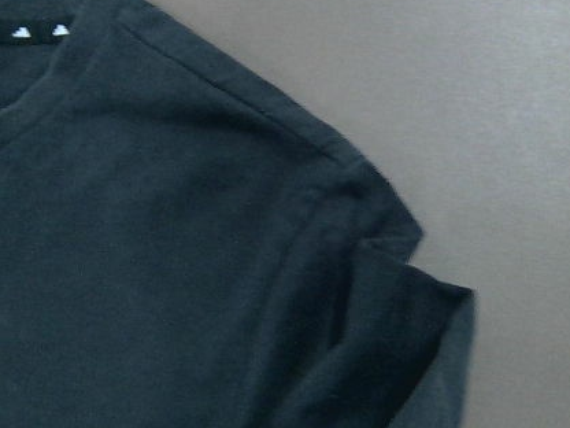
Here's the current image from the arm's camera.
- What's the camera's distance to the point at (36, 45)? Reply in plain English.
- Approximately 0.301 m.
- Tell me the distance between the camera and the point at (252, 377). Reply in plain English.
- I'd say 0.246 m.
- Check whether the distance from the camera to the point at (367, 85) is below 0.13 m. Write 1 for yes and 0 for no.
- 0
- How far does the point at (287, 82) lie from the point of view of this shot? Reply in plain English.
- That's 0.280 m.
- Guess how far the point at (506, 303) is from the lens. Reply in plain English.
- It's 0.247 m away.
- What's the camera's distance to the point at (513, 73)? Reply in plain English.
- Somewhere near 0.267 m.
